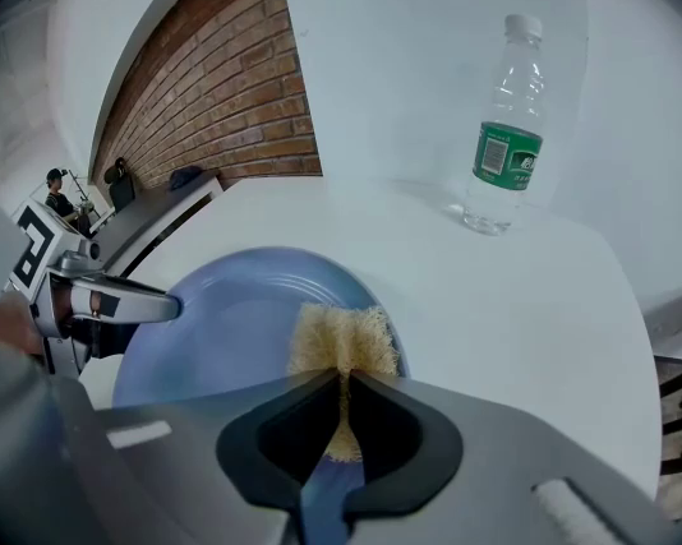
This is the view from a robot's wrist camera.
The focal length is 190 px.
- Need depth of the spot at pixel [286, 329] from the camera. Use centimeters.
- It's roughly 15.7 centimeters from the lens.
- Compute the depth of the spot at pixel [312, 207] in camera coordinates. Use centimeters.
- It's roughly 29.3 centimeters from the lens.
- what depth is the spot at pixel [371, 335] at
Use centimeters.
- Depth: 11.4 centimeters.
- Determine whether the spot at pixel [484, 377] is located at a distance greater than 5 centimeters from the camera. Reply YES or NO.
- YES.
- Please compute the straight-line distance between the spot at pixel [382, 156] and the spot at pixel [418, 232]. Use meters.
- My estimate is 0.168 meters.
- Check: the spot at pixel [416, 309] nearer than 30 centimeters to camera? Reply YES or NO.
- YES.
